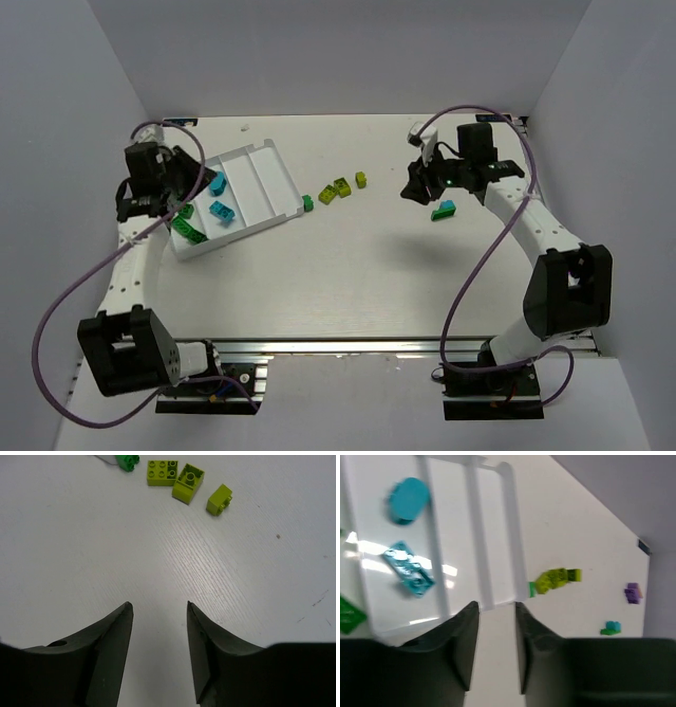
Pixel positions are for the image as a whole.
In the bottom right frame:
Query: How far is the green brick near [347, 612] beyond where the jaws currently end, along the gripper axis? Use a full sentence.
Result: Ignoring sideways offset, the green brick near [347, 612] is ahead of the fingertips along the tool axis by 4.6 cm.
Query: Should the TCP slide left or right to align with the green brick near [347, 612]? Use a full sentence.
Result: To grasp the green brick near [347, 612], the jaws have to slide left.
